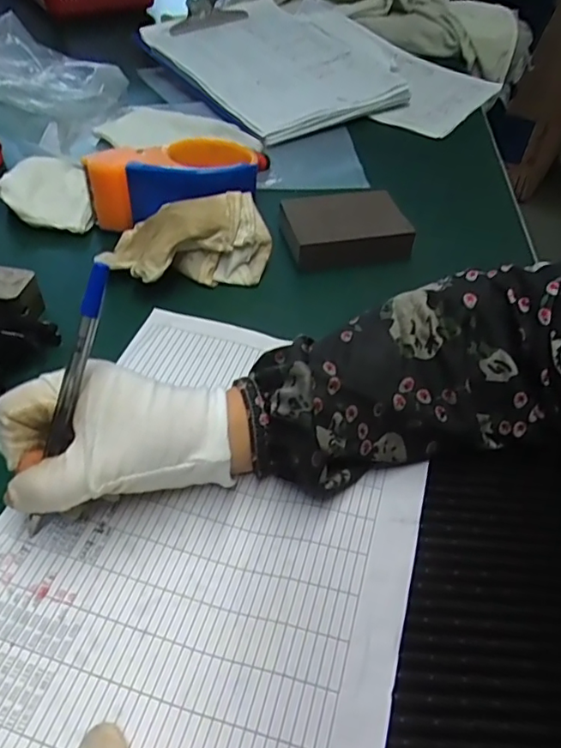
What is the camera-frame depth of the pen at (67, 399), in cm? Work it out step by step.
Edges: (104, 263), (36, 532)
True size across the view ≈ 12.9 cm
Apparent size = √((104 - 36)² + (532 - 263)²) = 277 px
Focal length ≈ 560 px
Depth = focal length · true size / apparent size = 560 · 12.9 / 277 = 26.1 cm
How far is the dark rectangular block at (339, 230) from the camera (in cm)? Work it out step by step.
Edges: (283, 236), (410, 222)
True size across the view ≈ 10.4 cm
Apparent size = √((410 - 283)² + (236 - 222)²) = 128 px
Depth = focal length · true size / apparent size = 560 · 10.4 / 128 = 45.5 cm
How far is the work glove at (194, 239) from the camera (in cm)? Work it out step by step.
Edges: (95, 258), (271, 252)
True size across the view ≈ 13.0 cm
Apparent size = √((271 - 95)² + (258 - 252)²) = 176 px
Depth = focal length · true size / apparent size = 560 · 13.0 / 176 = 41.4 cm
